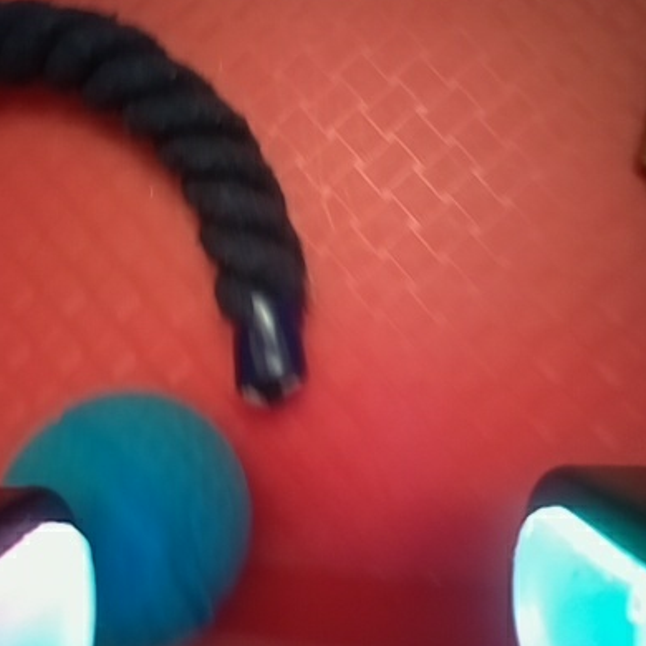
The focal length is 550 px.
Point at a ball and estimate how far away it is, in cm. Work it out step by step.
Pixel: (151, 484)
Edge pixels: (85, 402), (204, 626)
Span in the image = √((204 - 85)² + (626 - 402)²) = 254 px
True span ≈ 3.9 cm
Distance = focal length × true span / span in the image = 550 × 3.9 / 254 = 8.4 cm
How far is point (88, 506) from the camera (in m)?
0.077
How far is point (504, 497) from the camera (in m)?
0.104
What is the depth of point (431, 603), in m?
0.101
